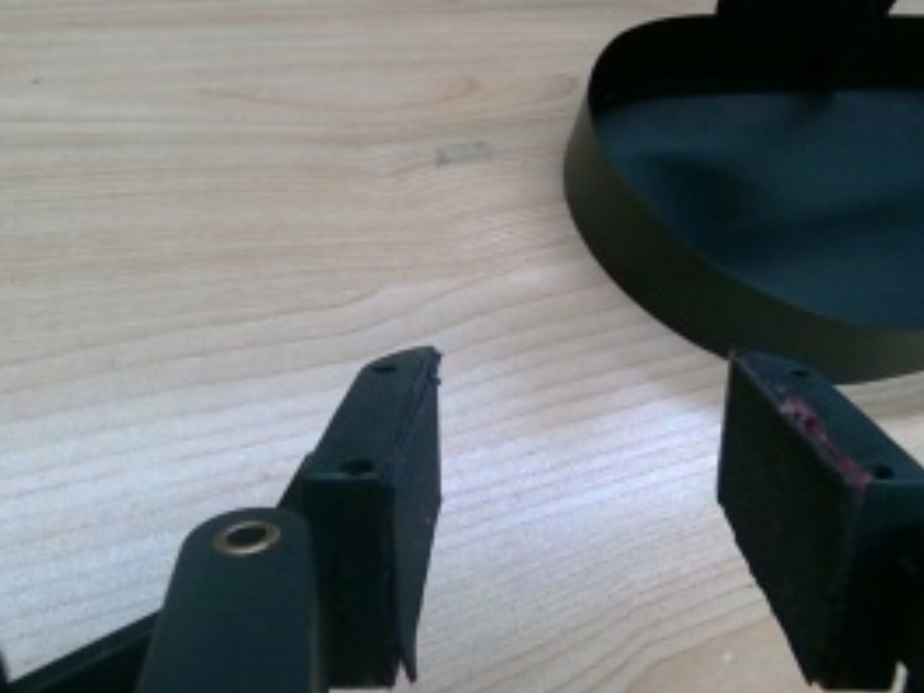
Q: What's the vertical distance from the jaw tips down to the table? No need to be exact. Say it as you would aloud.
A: seventy-seven millimetres
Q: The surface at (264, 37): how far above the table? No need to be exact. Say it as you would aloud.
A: zero millimetres
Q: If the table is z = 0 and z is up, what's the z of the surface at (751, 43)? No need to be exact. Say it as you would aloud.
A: twenty-one millimetres
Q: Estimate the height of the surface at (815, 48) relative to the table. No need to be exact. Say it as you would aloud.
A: nineteen millimetres
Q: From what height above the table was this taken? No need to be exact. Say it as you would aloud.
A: one hundred sixty-nine millimetres
